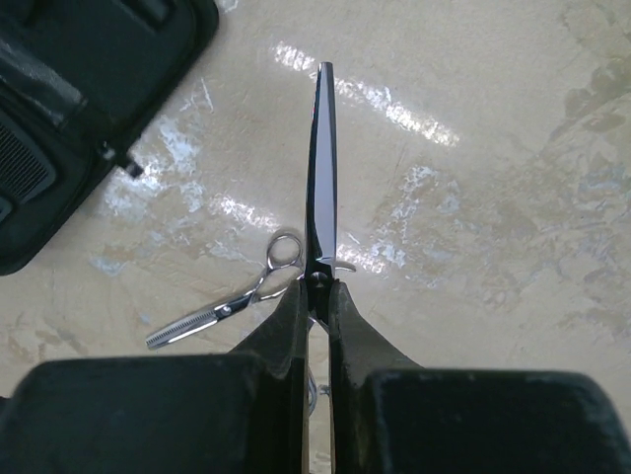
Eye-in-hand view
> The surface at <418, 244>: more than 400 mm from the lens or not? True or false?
false
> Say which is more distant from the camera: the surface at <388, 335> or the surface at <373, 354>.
the surface at <388, 335>
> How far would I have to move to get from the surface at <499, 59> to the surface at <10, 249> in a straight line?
340 mm
